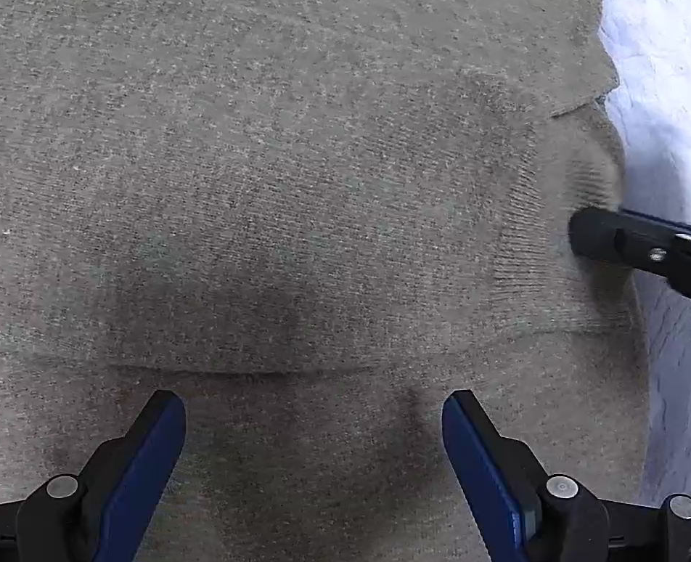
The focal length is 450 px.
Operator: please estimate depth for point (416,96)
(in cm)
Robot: 19.3
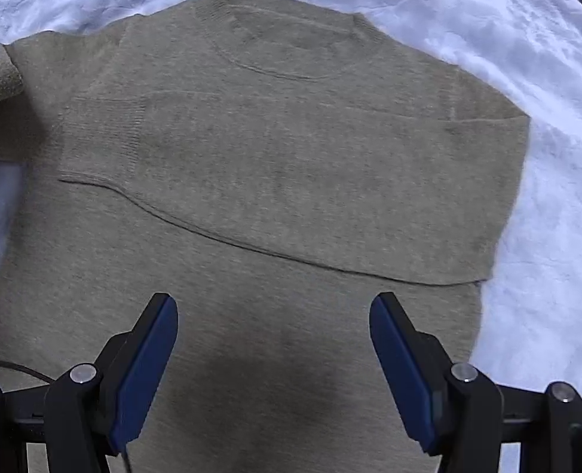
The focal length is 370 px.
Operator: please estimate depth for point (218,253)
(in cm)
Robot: 27.0
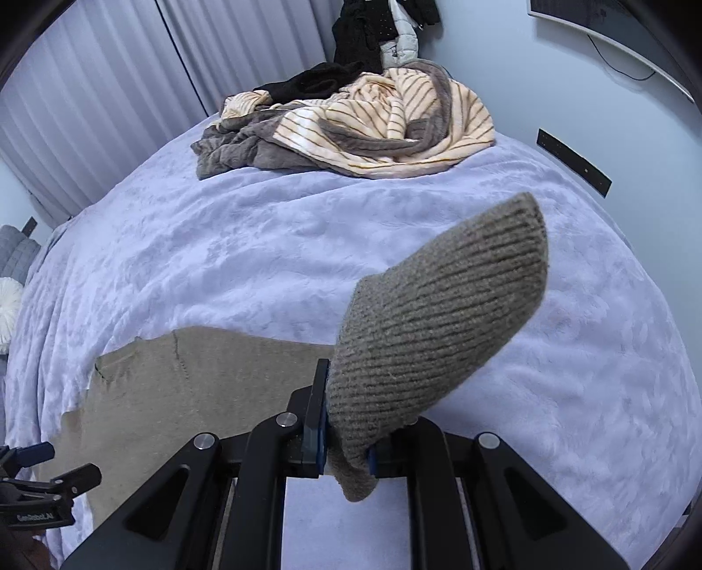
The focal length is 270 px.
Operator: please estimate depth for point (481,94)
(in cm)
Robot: 97.0
